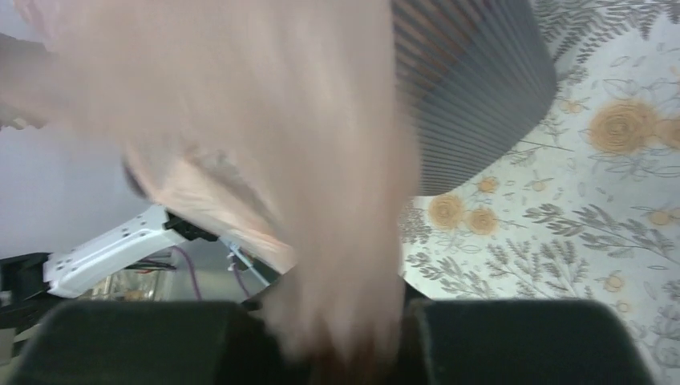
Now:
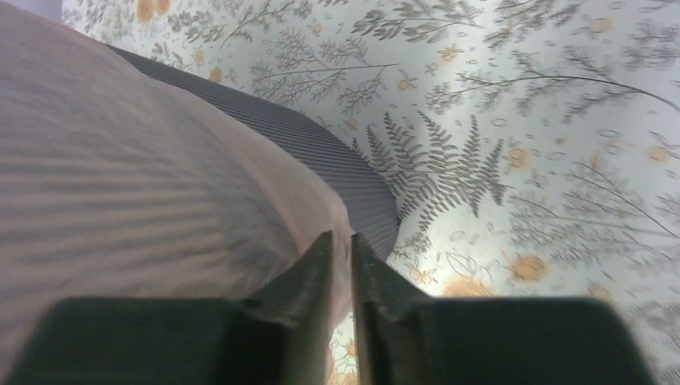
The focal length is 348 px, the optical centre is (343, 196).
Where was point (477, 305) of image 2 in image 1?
on the gripper
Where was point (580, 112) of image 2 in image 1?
out of view
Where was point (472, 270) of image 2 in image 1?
[632, 92]
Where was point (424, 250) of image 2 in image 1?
[579, 81]
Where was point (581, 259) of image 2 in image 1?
out of view
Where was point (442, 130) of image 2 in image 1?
out of view
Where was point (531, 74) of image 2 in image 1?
out of view
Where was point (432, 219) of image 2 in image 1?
[593, 50]
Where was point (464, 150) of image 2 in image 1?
out of view
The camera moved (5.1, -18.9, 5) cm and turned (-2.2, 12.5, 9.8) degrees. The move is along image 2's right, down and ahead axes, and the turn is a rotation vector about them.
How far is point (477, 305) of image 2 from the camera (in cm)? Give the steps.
Same point in image 1: it moves with the camera, so can't triangulate
Estimated depth ≈ 3.4 cm
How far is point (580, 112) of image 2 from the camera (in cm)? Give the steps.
Same point in image 1: out of view, so can't triangulate
Estimated depth ≈ 23.0 cm
